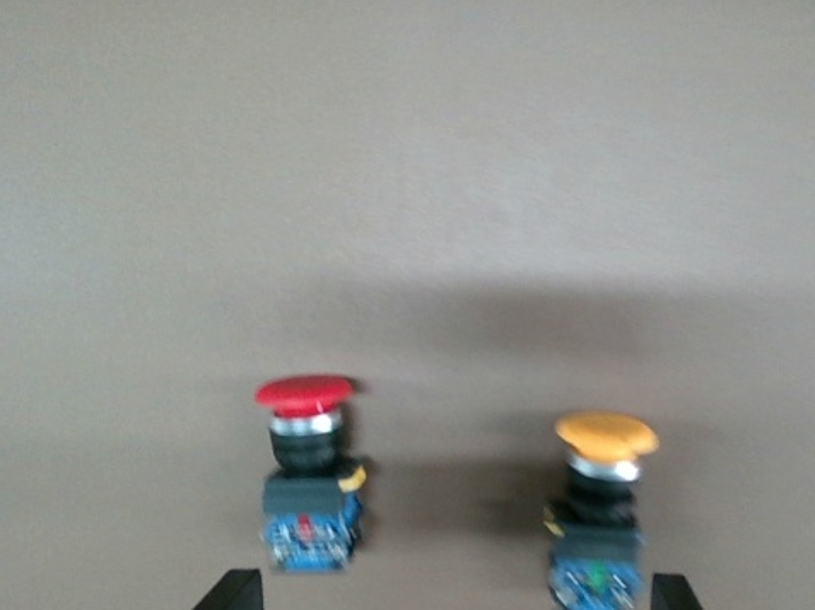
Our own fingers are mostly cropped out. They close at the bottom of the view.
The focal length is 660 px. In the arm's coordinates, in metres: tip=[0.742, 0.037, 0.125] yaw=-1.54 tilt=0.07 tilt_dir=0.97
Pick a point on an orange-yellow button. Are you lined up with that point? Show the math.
Orange-yellow button: pixel (598, 436)
Spot straight below the gripper: (496, 461)
Gap right in the image ≈ 0.043 m
Gap up in the image ≈ 0.017 m
Image right, in the arm's axes = (cos(yaw), sin(yaw)) = (cos(-1.54), sin(-1.54)) = (0.031, -1.000)
Image up, in the arm's axes = (-sin(yaw), cos(yaw)) = (1.000, 0.031)
Move = gap right · image right + gap up · image up = 0.043 · (0.031, -1.000) + 0.017 · (1.000, 0.031) = (0.018, -0.042) m
Goal = tip + move = (0.742, 0.037) + (0.018, -0.042) = (0.760, -0.005) m
Distance to move = √(0.018² + (-0.042)²) = 0.046 m
Lined up (within 0.02 m)? 0.046 ≥ 0.02, so no
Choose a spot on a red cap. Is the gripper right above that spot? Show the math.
Red cap: pixel (299, 397)
Spot straight below the gripper: (496, 461)
Gap right in the image ≈ -0.076 m
Gap up in the image ≈ 0.034 m
Image right, in the arm's axes = (cos(yaw), sin(yaw)) = (cos(-1.54), sin(-1.54)) = (0.031, -1.000)
Image up, in the arm's axes = (-sin(yaw), cos(yaw)) = (1.000, 0.031)
Move = gap right · image right + gap up · image up = -0.076 · (0.031, -1.000) + 0.034 · (1.000, 0.031) = (0.032, 0.077) m
Goal = tip + move = (0.742, 0.037) + (0.032, 0.077) = (0.774, 0.114) m
Distance to move = √(0.032² + 0.077²) = 0.083 m
Lined up (within 0.02 m)? 0.083 ≥ 0.02, so no
